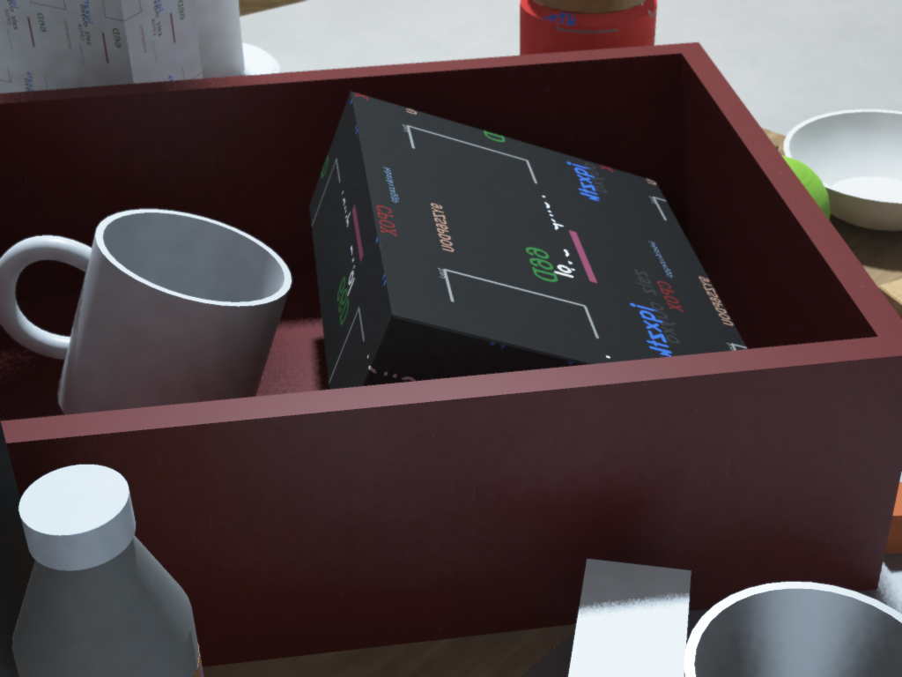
### Find the real distance, not the image one, between the spot at pixel (317,232) and the mug at (152,323). (in cm) Leave out the unit.
15.1

### camera to the mug at (152,323) distance pls
(in cm) Leave out the unit.
56.1

### The spot at pixel (645,598) or the spot at pixel (427,103), which one's closer?
spot at pixel (645,598)

### Compute the depth of the spot at pixel (377,193) in camera coordinates. (in cm) Leave out the unit.
61.1

